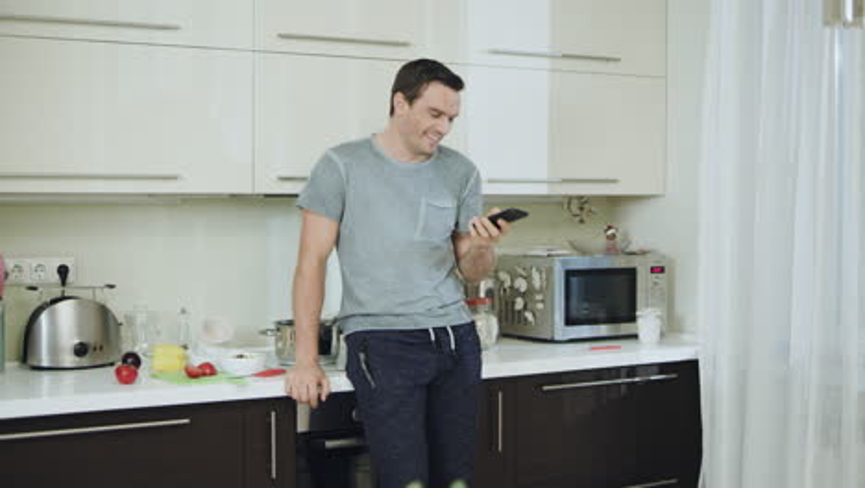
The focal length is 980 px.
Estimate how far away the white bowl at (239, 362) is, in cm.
242.2
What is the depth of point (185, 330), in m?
2.861
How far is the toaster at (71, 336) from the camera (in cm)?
249.8
